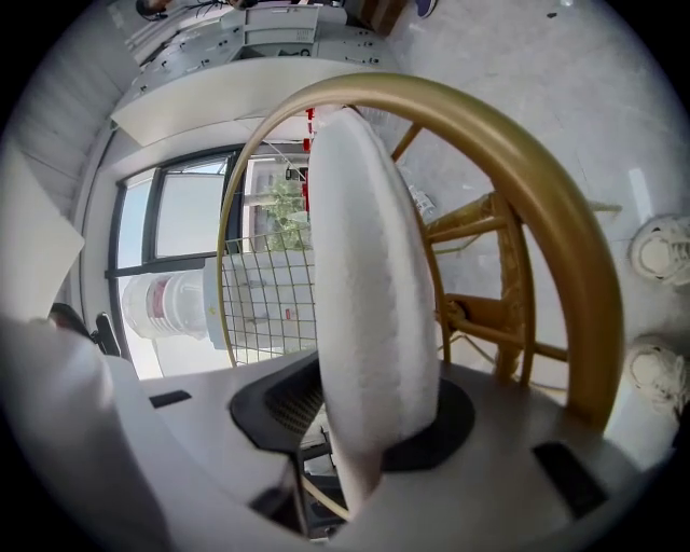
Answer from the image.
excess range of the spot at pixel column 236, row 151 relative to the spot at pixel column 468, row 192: 51.2cm.
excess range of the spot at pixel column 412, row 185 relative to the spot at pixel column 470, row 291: 21.6cm.
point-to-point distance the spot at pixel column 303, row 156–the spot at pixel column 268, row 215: 60.5cm.
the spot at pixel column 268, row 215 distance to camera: 118.9cm.
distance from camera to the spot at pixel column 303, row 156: 122.1cm.
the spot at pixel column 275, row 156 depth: 114.5cm.
